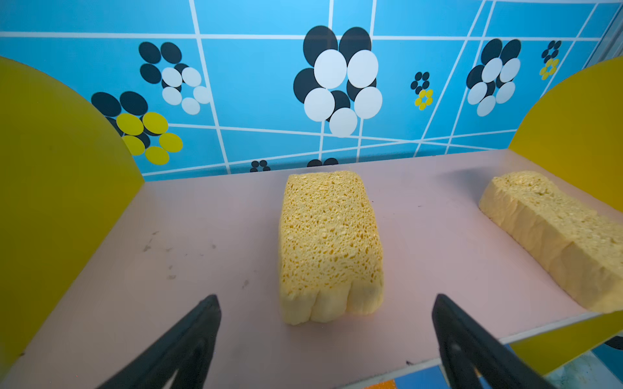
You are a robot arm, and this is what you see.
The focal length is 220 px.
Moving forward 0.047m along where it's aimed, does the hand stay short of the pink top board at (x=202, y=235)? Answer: Yes.
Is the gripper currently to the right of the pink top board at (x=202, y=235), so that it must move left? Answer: Yes.
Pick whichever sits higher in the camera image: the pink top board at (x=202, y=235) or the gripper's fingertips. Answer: The pink top board at (x=202, y=235).
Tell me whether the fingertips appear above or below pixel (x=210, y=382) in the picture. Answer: Above.
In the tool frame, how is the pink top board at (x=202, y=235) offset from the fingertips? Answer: 0.105m to the left, 0.037m down, 0.089m forward.
